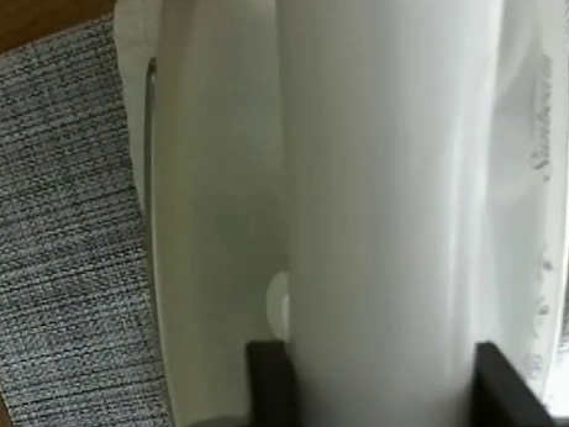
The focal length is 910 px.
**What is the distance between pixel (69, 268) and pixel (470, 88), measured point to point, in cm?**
Approx. 24.7 cm

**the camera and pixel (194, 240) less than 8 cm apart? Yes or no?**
No

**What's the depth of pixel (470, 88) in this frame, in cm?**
Approx. 14.6 cm

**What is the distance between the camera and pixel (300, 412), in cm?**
Approx. 14.2 cm

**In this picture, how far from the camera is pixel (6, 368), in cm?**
Approx. 37.8 cm

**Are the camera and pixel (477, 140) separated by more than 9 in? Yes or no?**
No

